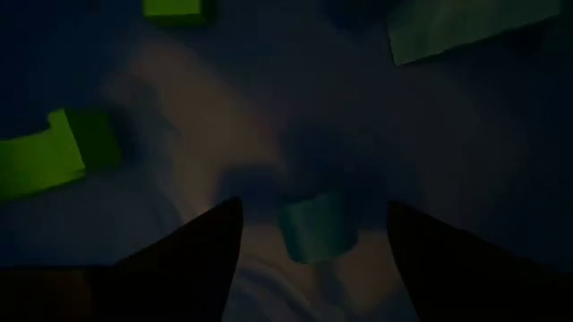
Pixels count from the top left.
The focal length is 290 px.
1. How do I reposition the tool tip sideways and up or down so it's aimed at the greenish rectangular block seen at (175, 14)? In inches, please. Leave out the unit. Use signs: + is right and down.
(-2.5, -2.9)
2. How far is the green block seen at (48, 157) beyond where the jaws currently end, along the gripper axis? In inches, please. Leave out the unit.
1.4
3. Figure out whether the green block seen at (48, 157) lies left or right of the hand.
left
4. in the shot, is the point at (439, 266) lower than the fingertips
yes
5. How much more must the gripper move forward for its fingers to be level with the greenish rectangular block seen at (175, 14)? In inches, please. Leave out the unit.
2.2
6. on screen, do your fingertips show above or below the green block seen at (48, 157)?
below
